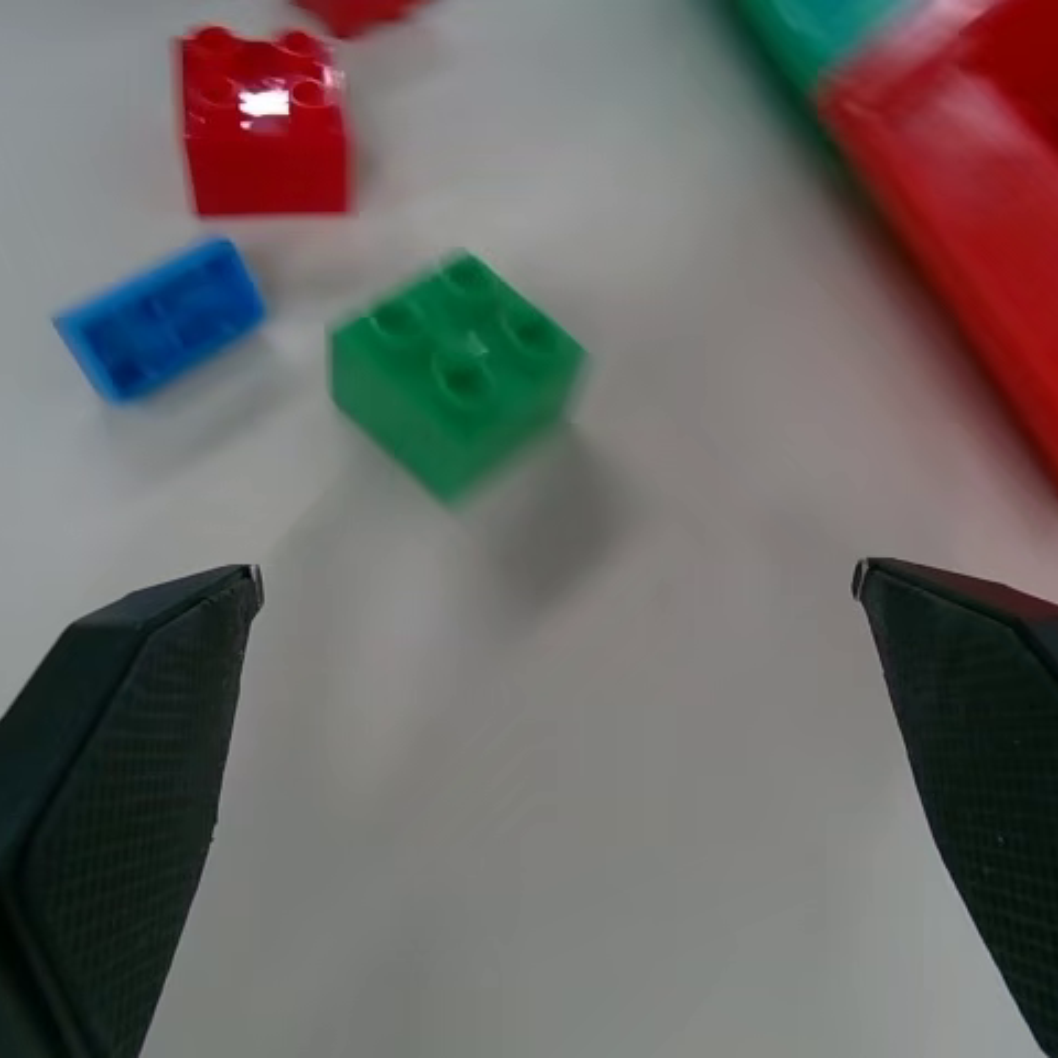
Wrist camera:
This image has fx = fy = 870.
For this image, determine the depth of the green block at (455, 369). (Unit: centimeters) Return JSON.
=> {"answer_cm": 15.1}
how wide is the green block at (455, 369), more than 6.4 cm? Return JSON.
=> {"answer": false}
